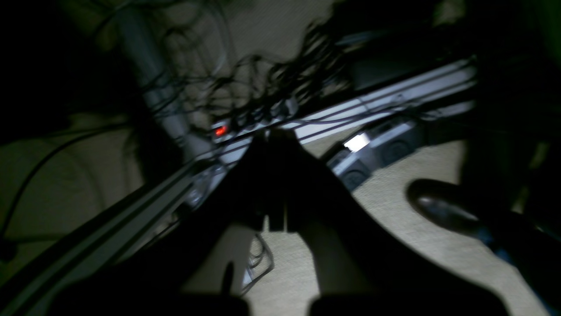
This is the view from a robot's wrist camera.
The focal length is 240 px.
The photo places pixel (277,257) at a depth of 69.3 cm.
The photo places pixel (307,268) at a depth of 69.6 cm.
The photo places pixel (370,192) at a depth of 61.8 cm.
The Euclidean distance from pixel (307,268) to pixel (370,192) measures 28.8 cm.
